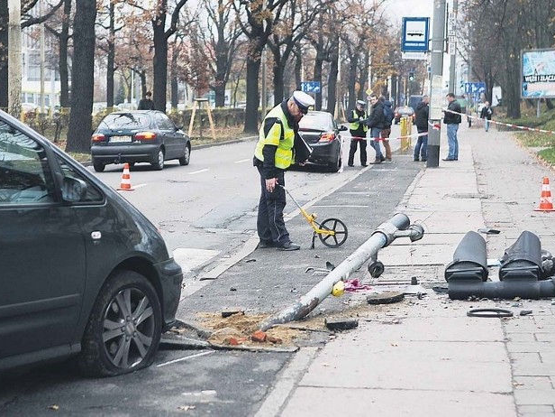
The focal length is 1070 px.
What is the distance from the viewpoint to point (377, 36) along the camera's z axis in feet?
257

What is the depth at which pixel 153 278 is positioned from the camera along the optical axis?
21.6ft

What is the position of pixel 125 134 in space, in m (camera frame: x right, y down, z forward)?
(-3.68, -1.78, 25.79)

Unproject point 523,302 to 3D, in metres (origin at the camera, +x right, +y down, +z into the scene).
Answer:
(1.88, 0.72, 8.14)

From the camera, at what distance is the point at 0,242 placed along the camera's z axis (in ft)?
17.2

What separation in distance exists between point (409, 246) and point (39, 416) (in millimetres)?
6945

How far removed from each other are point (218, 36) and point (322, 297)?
241 ft

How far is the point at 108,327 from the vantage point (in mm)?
6070

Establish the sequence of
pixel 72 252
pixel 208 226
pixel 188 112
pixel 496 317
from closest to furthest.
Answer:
1. pixel 72 252
2. pixel 496 317
3. pixel 208 226
4. pixel 188 112

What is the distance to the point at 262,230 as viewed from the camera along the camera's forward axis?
12.1 meters

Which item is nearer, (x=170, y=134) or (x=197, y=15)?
(x=170, y=134)

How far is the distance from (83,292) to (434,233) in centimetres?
768

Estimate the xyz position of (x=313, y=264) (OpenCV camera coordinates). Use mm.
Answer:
(369, 569, 10774)

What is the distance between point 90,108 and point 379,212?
16.9 m

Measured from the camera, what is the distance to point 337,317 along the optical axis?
774 cm

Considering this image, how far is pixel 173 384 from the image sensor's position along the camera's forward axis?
19.7ft

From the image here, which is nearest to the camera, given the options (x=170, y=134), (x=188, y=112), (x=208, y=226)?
(x=208, y=226)

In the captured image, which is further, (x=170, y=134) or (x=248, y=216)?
(x=170, y=134)

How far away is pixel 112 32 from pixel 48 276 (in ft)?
168

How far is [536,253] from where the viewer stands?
8572mm

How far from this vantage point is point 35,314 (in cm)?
551

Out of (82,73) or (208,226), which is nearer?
(208,226)

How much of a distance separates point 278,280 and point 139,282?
3628 mm
